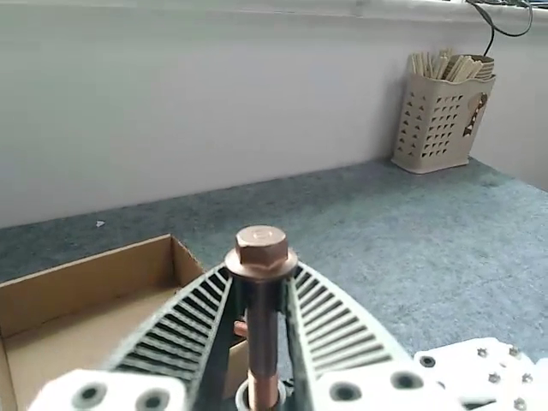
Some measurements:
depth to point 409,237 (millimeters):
488
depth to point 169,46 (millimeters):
440
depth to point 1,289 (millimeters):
288
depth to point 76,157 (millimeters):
448
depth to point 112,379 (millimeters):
76
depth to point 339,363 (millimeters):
83
